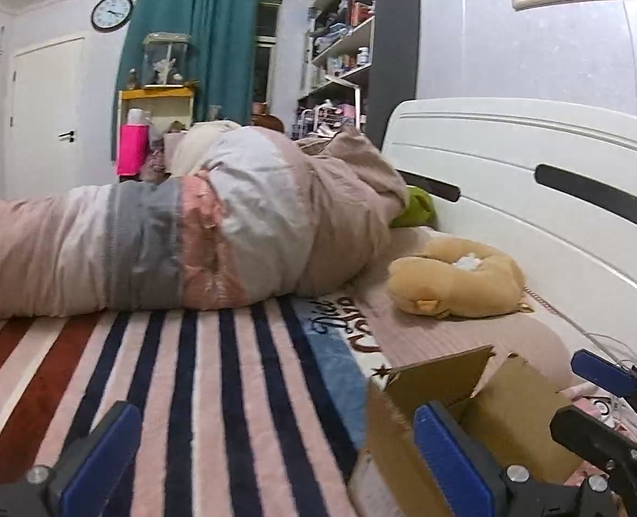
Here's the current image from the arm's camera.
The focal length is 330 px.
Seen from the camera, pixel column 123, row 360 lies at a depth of 0.45 m.
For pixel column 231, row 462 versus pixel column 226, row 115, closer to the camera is pixel column 231, row 462.
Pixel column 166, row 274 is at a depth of 0.56 m.
